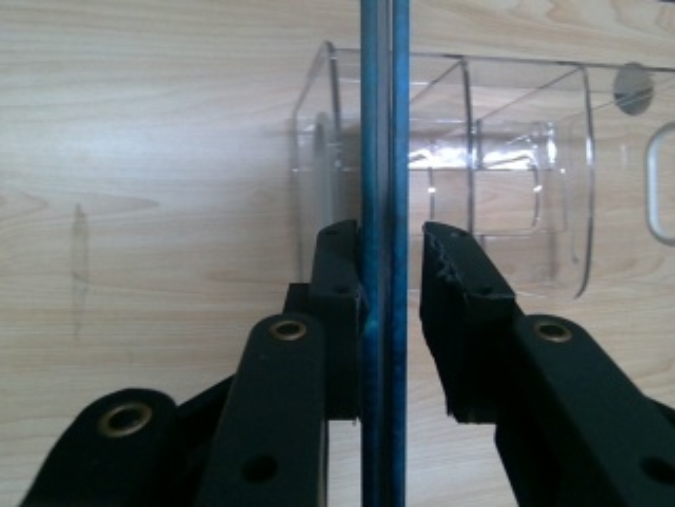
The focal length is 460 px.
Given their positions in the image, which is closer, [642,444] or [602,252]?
[642,444]

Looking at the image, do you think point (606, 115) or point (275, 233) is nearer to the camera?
point (275, 233)

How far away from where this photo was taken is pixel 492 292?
0.082 meters

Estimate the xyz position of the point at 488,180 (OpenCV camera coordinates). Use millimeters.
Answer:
(130, -63, 392)

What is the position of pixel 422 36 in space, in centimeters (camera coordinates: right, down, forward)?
(7.1, -17.9, 37.6)

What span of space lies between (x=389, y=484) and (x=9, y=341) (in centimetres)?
31.8

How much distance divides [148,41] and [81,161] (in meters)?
0.098

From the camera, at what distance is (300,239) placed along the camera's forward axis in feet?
1.167

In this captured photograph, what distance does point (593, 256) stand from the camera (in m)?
0.420

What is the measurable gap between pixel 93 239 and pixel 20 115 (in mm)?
95

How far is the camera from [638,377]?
0.436 meters

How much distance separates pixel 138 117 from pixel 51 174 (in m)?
0.070

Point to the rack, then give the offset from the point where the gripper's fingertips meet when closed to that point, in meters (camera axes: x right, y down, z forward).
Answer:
(553, 180), offset (0.183, -0.067, 0.296)

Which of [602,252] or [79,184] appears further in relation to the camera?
[602,252]

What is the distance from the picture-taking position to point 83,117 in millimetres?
320

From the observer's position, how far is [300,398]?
0.202 feet

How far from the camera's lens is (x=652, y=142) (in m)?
0.307

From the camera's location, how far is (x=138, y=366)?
0.332 metres
